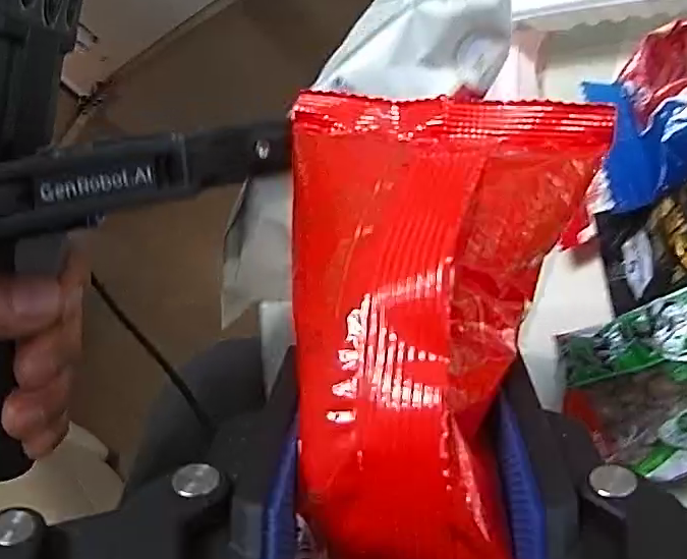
- What is the distance between the camera and the surface at (246, 38)?
A. 276.9 centimeters B. 30.3 centimeters C. 132.5 centimeters D. 63.4 centimeters
- A
- Tell me if the surface at (589, 79) is nearer to the camera than 56 centimeters.
A. No B. Yes
- B
- Which is closest to the camera between the surface at (594, 309) and the surface at (569, 55)?
A. the surface at (569, 55) B. the surface at (594, 309)
- B
